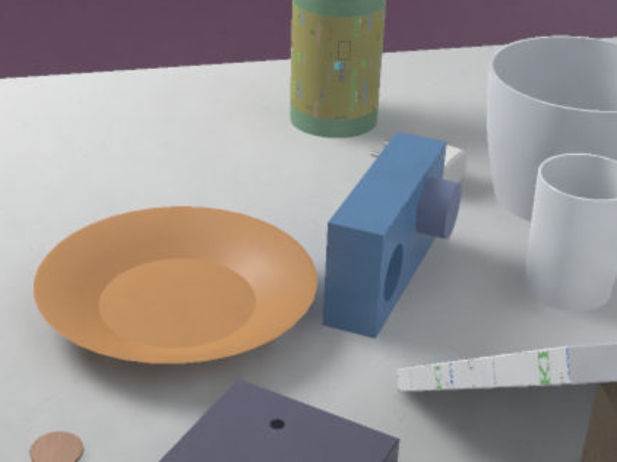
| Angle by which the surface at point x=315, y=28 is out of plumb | 0 degrees |
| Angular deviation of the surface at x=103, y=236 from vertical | 62 degrees |
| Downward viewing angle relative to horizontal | 31 degrees |
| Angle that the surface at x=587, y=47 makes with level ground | 88 degrees |
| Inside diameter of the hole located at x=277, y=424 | 0.8 centimeters |
